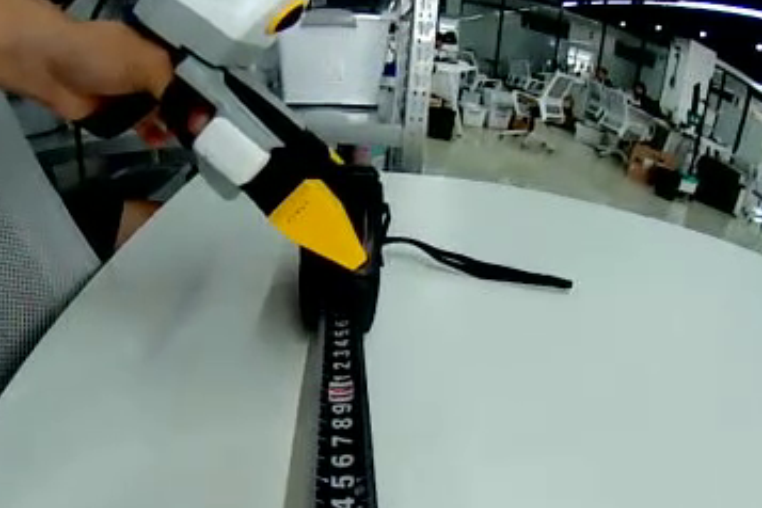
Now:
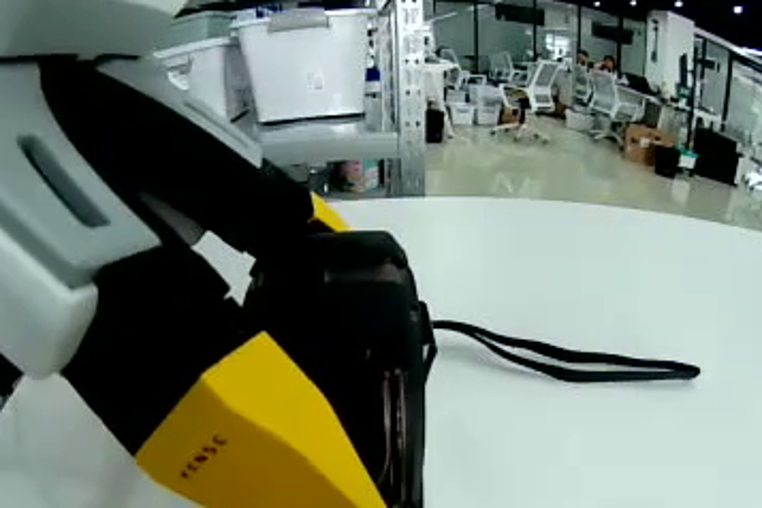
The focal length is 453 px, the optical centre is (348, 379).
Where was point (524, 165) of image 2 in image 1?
[527, 170]
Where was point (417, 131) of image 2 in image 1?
[419, 126]
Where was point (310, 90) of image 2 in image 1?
[332, 80]
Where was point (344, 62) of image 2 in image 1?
[364, 60]
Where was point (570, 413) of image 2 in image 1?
[470, 291]
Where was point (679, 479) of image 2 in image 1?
[534, 330]
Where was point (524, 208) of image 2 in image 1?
[481, 189]
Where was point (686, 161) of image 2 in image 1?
[686, 185]
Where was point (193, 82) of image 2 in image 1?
hidden
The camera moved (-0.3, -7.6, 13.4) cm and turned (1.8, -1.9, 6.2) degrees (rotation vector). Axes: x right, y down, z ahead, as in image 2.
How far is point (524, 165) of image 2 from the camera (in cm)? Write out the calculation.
Same point in image 1: (527, 170)
Lens distortion: too large to triangulate
Depth: about 302.7 cm
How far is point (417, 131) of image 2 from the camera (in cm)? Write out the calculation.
Same point in image 1: (419, 126)
Lens distortion: too large to triangulate
Depth: about 73.5 cm
